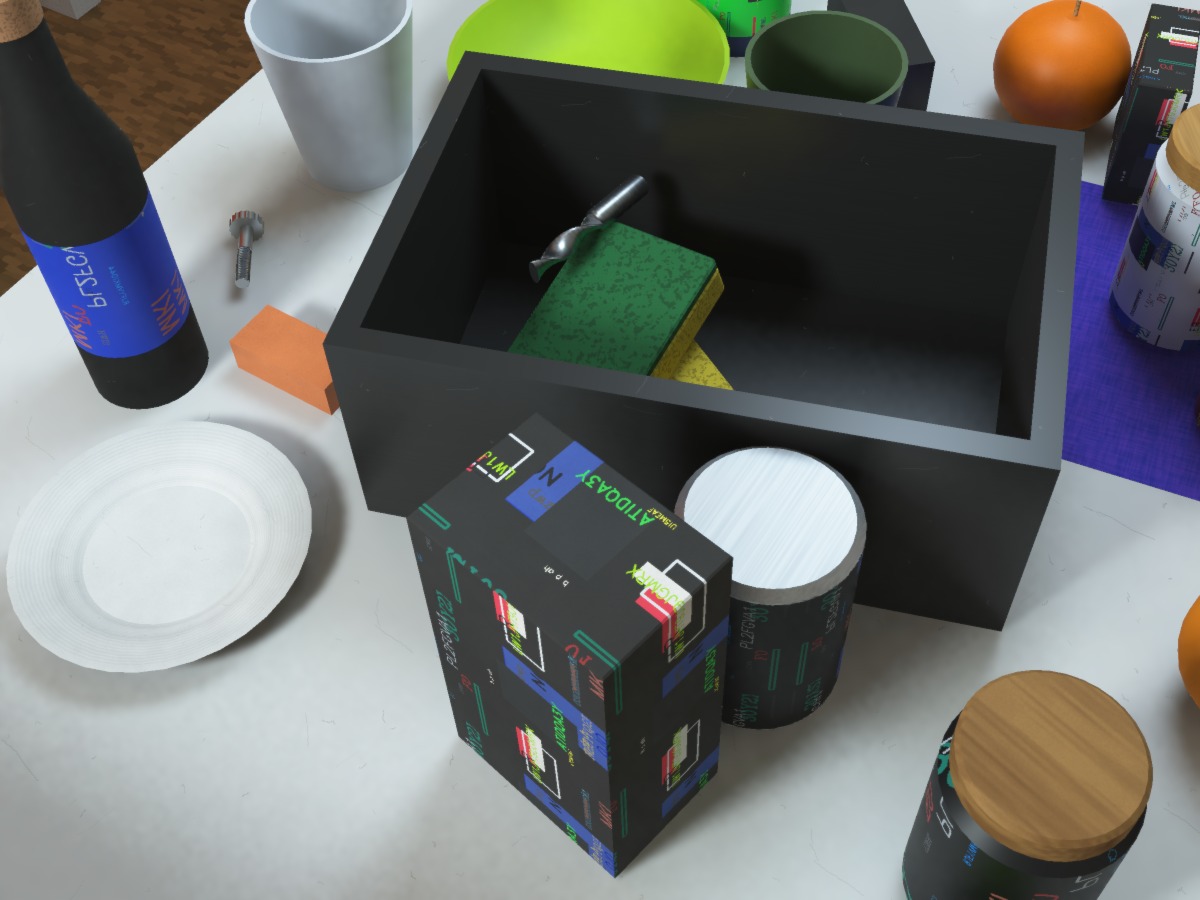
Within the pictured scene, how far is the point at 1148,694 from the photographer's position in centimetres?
62.5

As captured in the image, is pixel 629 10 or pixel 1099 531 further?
pixel 629 10

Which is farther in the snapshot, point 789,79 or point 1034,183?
point 789,79

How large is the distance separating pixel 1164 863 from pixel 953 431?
19.4cm

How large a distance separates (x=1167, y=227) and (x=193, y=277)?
1.660 feet

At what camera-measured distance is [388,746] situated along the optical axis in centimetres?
62.1

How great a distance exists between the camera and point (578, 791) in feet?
1.78

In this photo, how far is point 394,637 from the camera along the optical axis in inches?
25.76

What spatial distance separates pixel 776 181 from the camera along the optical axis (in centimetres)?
72.1

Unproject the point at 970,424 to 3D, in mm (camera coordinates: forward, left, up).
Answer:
(714, -183, 13)

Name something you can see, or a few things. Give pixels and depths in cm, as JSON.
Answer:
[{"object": "cup", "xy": [343, 94], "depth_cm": 76.9}, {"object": "jar", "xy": [1030, 794], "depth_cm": 47.3}]

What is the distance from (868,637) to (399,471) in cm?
22.5

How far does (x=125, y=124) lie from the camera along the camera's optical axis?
85.56 inches

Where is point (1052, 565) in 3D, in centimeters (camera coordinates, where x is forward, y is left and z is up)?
(66.7, -20.8, -5.3)

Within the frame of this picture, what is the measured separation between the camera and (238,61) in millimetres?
2258

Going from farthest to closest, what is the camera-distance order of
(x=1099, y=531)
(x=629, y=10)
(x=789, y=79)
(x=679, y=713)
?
(x=629, y=10) > (x=789, y=79) > (x=1099, y=531) > (x=679, y=713)

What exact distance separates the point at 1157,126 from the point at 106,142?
1.734 feet

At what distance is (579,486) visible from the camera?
498mm
